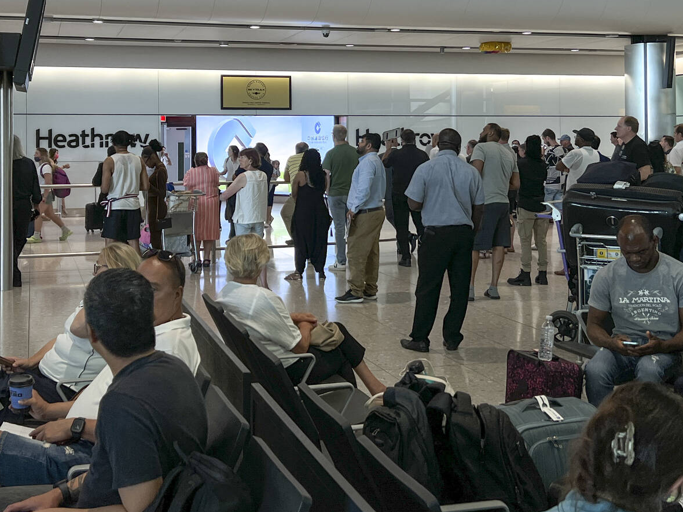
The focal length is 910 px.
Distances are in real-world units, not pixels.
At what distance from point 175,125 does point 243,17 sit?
23.8 ft

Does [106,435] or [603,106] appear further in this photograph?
[603,106]

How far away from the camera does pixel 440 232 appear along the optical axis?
275 inches

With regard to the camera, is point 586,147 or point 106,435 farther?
point 586,147

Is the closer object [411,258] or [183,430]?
[183,430]

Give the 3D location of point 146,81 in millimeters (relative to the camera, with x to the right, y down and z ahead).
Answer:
(-4516, -4038, 20792)

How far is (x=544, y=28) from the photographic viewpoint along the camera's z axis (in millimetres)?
15825

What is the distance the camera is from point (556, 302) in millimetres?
9119

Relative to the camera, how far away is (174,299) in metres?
3.57

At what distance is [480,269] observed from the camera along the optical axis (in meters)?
11.6

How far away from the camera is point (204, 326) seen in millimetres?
4057

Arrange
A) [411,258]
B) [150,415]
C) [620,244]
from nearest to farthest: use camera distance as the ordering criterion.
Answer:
[150,415], [620,244], [411,258]

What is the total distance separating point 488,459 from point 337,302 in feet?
21.9

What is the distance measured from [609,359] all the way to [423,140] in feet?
59.6

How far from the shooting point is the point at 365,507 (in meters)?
1.75

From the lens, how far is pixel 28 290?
33.1 feet

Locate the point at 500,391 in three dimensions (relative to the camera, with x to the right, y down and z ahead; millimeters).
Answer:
(961, 818, 5602)

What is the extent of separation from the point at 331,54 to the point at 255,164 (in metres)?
11.2

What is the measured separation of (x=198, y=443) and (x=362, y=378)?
221cm

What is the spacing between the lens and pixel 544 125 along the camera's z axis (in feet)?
77.4

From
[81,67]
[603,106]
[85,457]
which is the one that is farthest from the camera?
[603,106]

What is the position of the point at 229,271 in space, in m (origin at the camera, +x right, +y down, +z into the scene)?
(-0.54, 0.07, 4.36)

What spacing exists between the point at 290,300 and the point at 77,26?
981 centimetres
